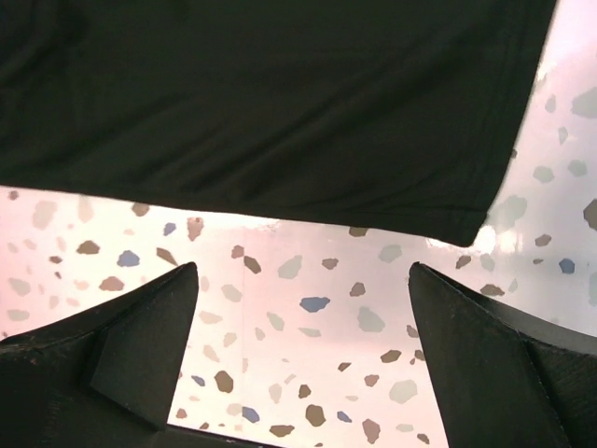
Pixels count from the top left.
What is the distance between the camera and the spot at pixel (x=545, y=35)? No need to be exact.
18 cm
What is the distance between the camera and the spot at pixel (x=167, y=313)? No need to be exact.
12 cm
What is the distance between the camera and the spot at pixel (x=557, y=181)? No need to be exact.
19 cm
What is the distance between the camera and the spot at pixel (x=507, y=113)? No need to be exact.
19 cm
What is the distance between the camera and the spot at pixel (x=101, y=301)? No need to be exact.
27 cm
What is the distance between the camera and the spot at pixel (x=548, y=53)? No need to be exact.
18 cm
